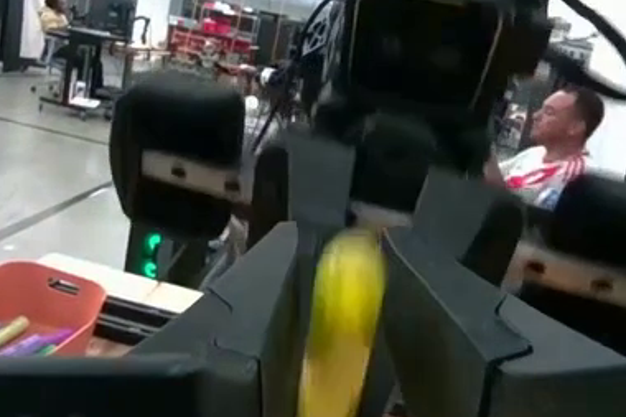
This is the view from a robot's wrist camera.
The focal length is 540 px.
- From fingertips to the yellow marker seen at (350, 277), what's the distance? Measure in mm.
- roughly 27 mm
